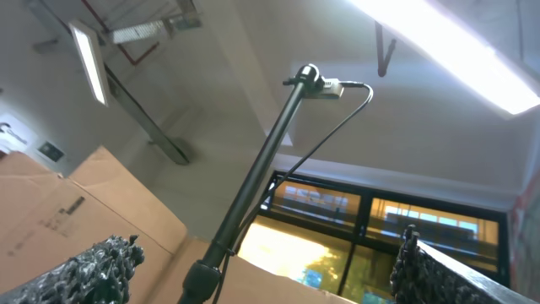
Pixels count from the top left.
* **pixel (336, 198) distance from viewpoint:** 131.6 in.
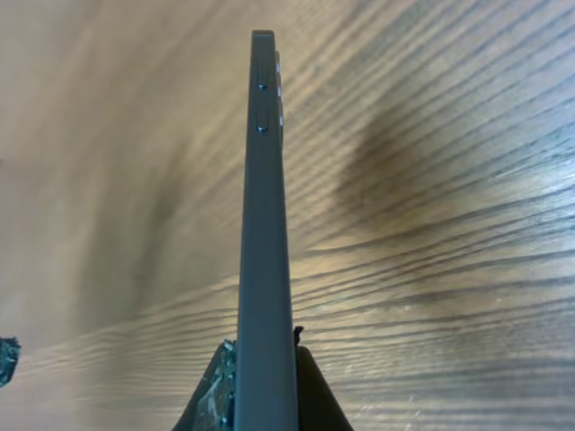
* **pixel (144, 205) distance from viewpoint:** 15.1 in.
